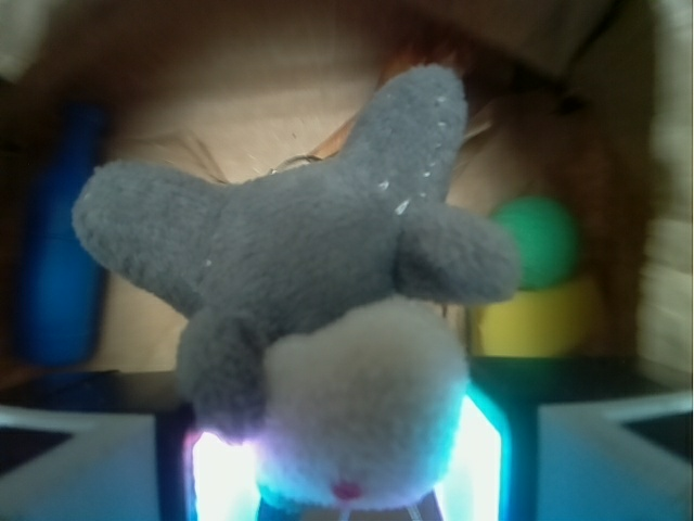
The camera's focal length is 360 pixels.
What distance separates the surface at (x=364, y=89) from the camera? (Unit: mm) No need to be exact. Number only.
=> 164
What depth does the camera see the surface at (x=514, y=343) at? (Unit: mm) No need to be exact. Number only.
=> 149
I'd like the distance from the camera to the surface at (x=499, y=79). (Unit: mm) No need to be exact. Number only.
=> 159
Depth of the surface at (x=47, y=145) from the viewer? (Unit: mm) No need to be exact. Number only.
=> 144
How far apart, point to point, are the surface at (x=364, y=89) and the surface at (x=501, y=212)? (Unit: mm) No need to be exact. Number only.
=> 83
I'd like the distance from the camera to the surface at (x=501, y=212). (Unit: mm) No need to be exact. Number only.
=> 154
